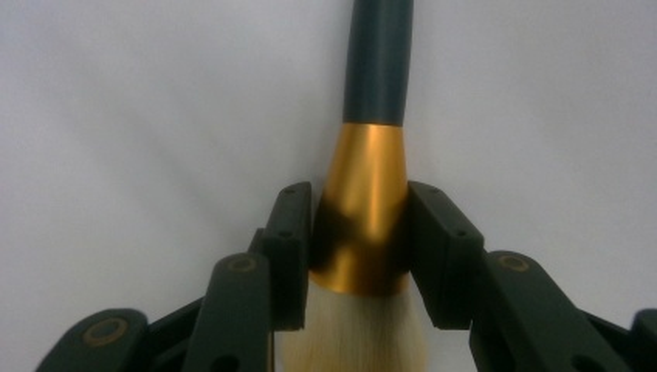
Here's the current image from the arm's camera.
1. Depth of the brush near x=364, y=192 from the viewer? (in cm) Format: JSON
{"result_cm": 8.3}
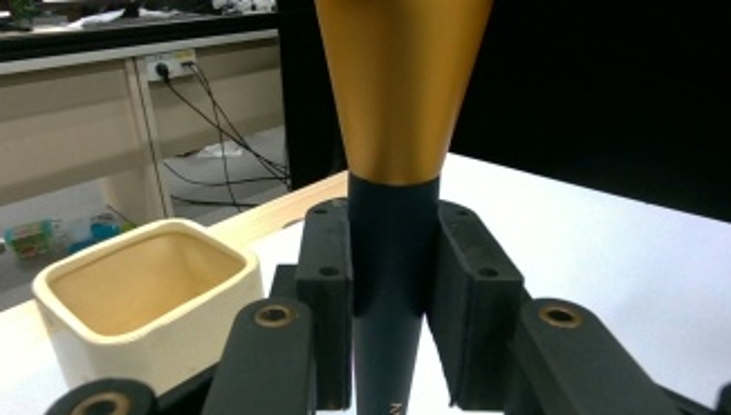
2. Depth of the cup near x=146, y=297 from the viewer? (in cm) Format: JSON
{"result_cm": 26.0}
